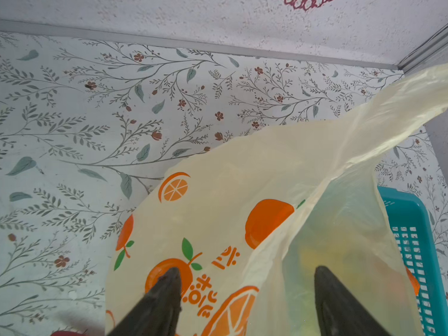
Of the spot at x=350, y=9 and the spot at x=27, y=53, the spot at x=350, y=9 is higher.
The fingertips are 24.0cm off the table.
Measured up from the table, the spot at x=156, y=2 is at 4.5cm.
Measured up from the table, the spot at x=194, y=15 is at 3.3cm.
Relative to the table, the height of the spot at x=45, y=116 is 0.0cm.
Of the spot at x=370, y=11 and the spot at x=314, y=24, the spot at x=314, y=24 is lower.
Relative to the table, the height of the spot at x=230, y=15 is 4.2cm.
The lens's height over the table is 34.0cm.
